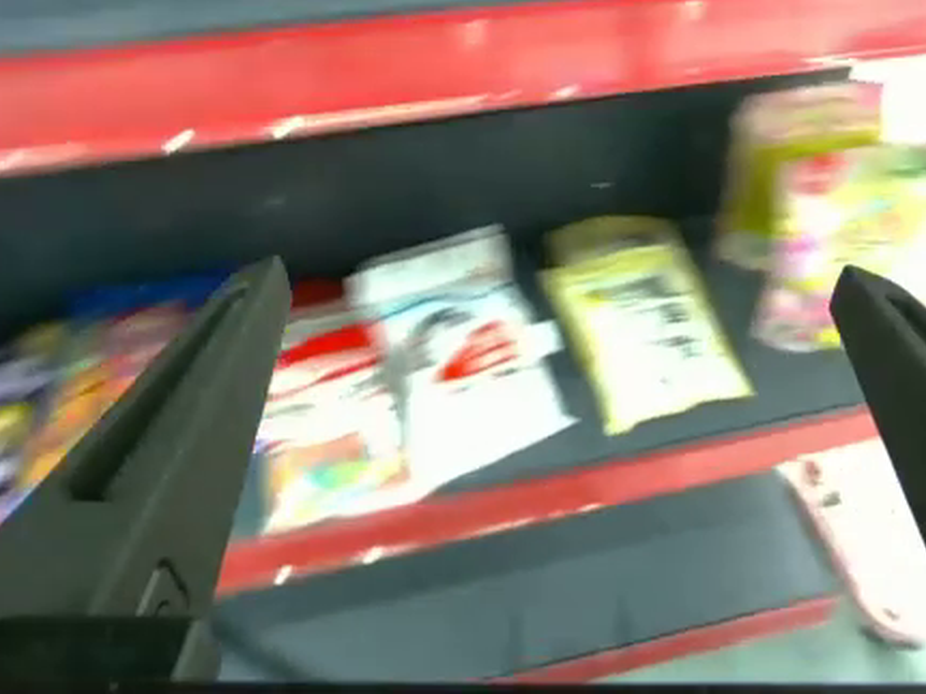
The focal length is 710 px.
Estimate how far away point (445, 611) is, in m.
0.895
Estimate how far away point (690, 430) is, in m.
0.625
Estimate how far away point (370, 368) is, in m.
0.604
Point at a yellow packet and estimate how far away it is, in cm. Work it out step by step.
Location: (630, 304)
Opposite edges: (582, 360), (707, 307)
Span in pixels = √((707 − 582)² + (360 − 307)²) = 136 px
Physical span ≈ 13.6 cm
Distance from the camera = focal length × physical span / span in pixels = 710 × 13.6 / 136 = 71.0 cm
